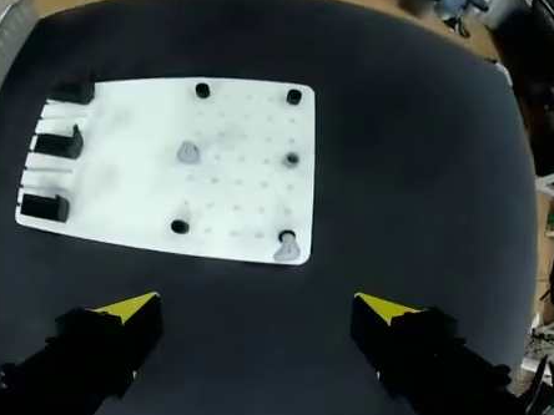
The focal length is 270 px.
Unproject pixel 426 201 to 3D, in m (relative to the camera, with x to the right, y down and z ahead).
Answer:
(0.144, -0.006, 0.226)

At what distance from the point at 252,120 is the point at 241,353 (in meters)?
0.19

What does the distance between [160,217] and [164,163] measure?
45 mm

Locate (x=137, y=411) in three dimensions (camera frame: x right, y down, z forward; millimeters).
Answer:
(-127, 191, 164)

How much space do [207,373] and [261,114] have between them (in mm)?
224

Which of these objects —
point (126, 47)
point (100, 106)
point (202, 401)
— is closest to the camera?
point (202, 401)

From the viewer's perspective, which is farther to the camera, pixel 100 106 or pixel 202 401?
pixel 100 106

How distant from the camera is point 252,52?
23.5cm

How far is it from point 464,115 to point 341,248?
0.792 feet

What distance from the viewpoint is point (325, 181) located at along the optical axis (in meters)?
0.22

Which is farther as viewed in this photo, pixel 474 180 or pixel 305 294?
pixel 474 180

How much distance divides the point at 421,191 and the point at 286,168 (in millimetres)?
133

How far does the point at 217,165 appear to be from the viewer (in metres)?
0.21

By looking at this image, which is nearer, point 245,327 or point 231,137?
point 245,327

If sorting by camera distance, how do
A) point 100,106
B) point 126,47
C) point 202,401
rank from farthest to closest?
point 126,47
point 100,106
point 202,401

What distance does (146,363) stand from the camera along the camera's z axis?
0.17 metres

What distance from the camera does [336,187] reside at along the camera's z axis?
218 millimetres

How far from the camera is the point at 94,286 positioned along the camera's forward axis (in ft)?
0.59

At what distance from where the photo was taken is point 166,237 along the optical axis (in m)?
0.19

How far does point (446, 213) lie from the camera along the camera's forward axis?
0.23 metres

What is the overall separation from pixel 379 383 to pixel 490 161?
11.29 inches

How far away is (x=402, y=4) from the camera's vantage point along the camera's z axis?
50.99 inches

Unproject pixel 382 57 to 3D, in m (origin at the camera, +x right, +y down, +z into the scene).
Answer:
(0.124, -0.173, 0.253)
